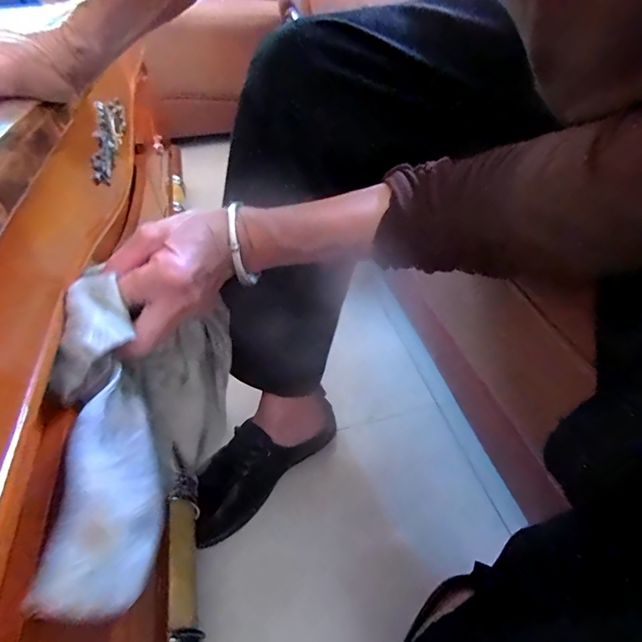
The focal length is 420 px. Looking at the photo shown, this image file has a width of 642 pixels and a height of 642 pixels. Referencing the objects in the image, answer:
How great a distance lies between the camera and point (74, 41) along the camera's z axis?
327 mm

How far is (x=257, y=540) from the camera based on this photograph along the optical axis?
21.23 inches

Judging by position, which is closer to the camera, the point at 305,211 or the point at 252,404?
the point at 305,211

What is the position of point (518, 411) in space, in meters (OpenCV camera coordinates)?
(0.204, 0.094, 0.433)

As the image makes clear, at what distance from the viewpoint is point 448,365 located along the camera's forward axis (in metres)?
0.625

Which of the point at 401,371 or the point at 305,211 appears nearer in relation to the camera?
the point at 305,211

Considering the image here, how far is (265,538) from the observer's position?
0.542 m

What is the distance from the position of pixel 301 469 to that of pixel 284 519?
71mm

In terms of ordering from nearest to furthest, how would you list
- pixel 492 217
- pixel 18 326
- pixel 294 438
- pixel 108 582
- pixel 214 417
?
1. pixel 108 582
2. pixel 18 326
3. pixel 492 217
4. pixel 214 417
5. pixel 294 438

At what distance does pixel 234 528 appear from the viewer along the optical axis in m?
0.531

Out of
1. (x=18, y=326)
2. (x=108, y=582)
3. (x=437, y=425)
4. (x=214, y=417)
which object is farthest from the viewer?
(x=437, y=425)

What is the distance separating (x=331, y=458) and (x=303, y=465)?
42 millimetres

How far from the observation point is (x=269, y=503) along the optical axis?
569 mm

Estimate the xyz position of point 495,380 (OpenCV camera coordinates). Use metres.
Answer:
(0.198, 0.067, 0.476)

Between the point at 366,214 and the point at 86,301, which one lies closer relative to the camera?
the point at 86,301

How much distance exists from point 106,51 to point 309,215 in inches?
8.35

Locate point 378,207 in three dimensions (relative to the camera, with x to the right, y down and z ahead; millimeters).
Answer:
(44, -88, 325)

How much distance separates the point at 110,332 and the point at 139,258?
6.6 cm

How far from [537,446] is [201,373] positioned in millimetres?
324

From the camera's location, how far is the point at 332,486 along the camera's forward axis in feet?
1.918

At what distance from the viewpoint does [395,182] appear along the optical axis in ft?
1.077

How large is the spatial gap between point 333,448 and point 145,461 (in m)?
0.386

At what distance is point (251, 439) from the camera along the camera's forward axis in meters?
0.519
